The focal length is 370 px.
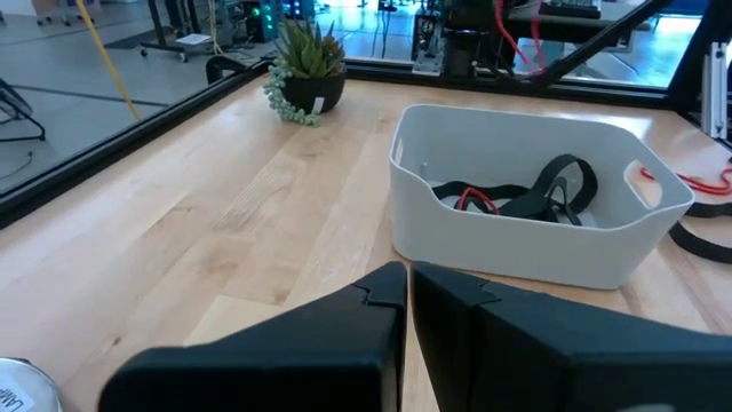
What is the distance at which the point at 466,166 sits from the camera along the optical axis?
0.371 m

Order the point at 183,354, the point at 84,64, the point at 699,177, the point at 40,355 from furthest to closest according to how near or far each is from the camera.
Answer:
the point at 84,64
the point at 699,177
the point at 40,355
the point at 183,354

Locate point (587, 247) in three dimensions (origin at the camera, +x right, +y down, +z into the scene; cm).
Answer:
(14.9, 2.6, 25.1)

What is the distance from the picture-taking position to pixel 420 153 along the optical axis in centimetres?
36.8

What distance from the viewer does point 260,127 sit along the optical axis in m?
0.502

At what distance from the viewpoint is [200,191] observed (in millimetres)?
367

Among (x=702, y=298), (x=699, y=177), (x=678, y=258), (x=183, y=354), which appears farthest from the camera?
(x=699, y=177)

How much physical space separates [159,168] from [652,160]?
460 millimetres

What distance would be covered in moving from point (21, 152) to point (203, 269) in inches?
106.54

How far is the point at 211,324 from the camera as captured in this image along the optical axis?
0.240 metres

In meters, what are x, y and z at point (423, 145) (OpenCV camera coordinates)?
(0.054, -0.063, 0.365)

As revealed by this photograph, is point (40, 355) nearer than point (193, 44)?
Yes

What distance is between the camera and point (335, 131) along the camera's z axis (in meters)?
0.499

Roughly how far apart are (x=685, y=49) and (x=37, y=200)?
875mm

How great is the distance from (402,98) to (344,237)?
0.369 metres

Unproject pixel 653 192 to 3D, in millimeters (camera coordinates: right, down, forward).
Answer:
(305, -19, 393)

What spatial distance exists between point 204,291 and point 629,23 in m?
0.705

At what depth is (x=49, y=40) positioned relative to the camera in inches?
167.65

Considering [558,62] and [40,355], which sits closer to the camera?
[40,355]

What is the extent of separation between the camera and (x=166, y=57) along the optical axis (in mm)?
3878

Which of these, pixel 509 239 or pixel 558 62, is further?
pixel 558 62

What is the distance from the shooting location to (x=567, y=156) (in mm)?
336

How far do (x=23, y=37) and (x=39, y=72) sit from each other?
1598 millimetres
